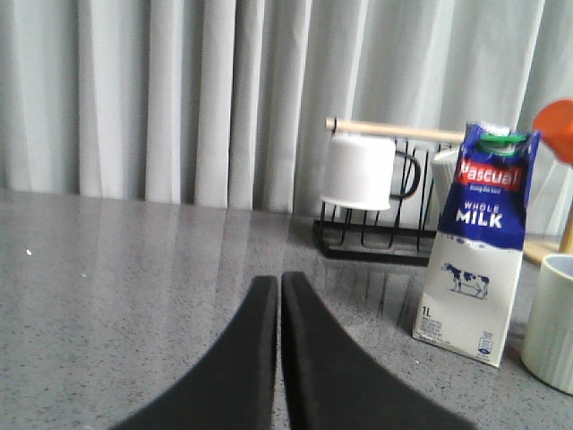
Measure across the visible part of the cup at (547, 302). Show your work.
Physical size ≈ 10.8 cm
Opposite edges: (547, 256), (547, 382)
Size in the image = 382 - 256 = 126 px
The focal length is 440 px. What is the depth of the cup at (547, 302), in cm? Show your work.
Distance from the camera = focal length · physical size / size in the image = 440 · 10.8 / 126 = 37.7 cm
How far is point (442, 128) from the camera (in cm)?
80.0
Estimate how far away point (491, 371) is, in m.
0.38
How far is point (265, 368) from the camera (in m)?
0.07
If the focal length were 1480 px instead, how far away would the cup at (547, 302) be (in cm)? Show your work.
Distance from the camera = focal length · physical size / size in the image = 1480 · 10.8 / 126 = 126.9 cm
